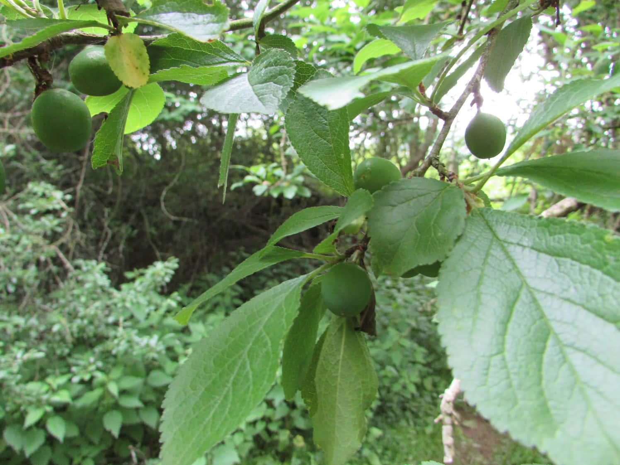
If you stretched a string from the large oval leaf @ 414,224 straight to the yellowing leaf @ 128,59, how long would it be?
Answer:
About 11.2 cm
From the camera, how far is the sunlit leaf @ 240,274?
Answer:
About 18.2 cm
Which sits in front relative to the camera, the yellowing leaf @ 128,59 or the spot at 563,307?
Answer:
The spot at 563,307
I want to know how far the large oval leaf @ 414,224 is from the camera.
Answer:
About 16.0 cm
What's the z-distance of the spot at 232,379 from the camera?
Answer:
About 16.2 cm
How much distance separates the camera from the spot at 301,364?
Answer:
About 17.2 cm
